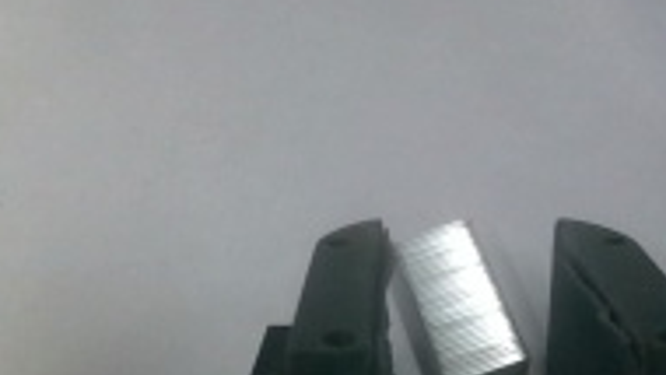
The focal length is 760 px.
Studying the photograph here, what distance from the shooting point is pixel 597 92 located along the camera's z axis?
0.132m

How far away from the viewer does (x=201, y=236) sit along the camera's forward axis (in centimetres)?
12.9

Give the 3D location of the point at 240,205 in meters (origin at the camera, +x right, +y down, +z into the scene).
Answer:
(-0.015, 0.003, 0.131)

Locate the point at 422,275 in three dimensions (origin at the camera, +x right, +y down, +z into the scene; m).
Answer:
(0.012, 0.011, 0.098)

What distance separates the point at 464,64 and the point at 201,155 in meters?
0.050

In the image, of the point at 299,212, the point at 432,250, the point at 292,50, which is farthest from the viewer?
the point at 292,50

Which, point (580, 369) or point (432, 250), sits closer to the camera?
point (580, 369)

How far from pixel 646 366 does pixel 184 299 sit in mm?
78

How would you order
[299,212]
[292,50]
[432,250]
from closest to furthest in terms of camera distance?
[432,250], [299,212], [292,50]

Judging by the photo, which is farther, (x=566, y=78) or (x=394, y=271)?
(x=566, y=78)

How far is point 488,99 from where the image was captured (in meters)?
0.135

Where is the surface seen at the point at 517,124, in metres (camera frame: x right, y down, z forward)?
(0.032, -0.011, 0.131)

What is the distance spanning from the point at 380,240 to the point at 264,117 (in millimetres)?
57

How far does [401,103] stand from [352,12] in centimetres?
2.5

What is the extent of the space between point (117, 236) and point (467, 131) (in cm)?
6.2

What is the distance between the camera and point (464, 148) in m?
0.130

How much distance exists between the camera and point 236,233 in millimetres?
128

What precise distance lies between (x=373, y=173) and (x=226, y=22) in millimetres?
48

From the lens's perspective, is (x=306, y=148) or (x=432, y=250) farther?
(x=306, y=148)

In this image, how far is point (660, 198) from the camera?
0.118 meters

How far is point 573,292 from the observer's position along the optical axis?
0.080 metres

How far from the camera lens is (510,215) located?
0.398 feet

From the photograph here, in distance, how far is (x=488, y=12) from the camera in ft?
0.479
